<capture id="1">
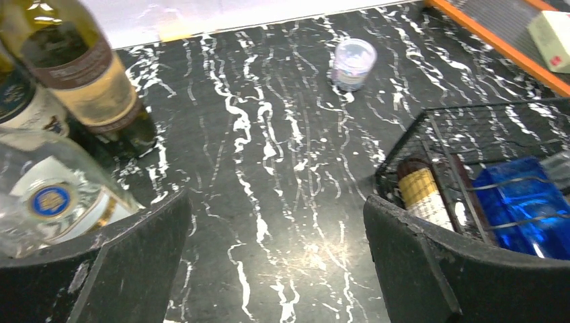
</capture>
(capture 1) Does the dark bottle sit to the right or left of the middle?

Left

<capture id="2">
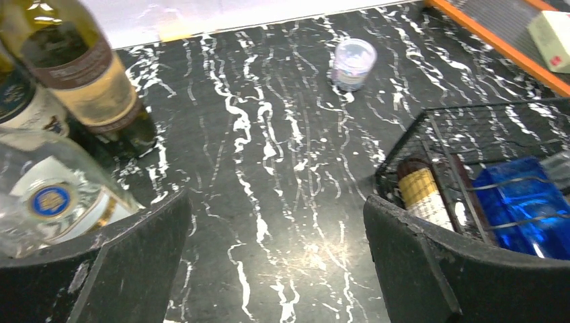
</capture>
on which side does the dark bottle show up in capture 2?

Left

